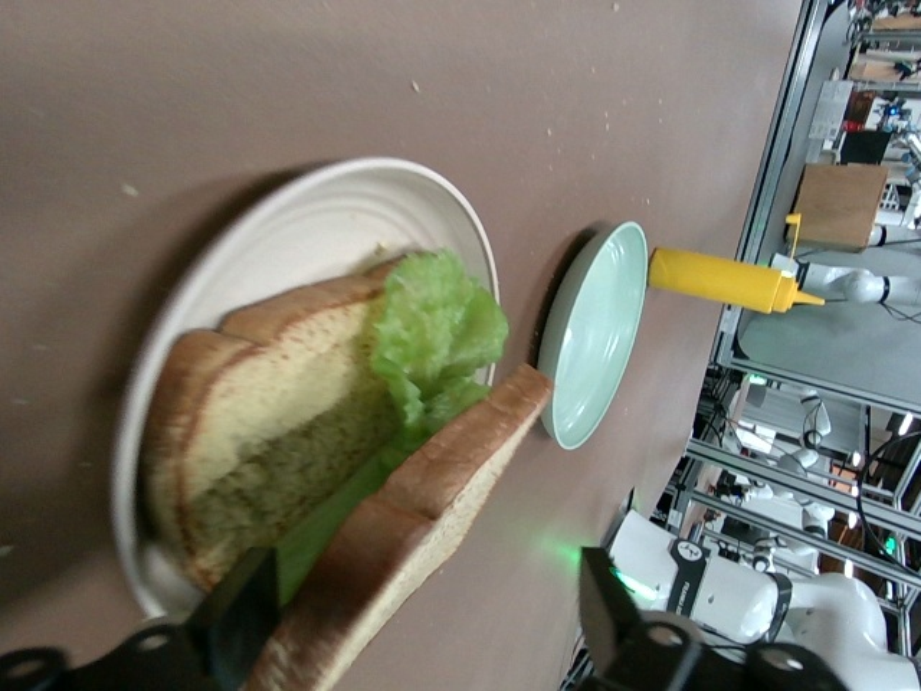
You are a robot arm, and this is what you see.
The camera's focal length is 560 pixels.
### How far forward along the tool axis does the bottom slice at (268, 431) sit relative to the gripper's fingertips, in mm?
Approximately 32 mm

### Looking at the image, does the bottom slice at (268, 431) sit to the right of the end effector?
No

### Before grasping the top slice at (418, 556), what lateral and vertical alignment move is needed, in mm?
3 mm to the left, 3 mm up

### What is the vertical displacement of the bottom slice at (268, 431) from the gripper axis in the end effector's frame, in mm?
32 mm up

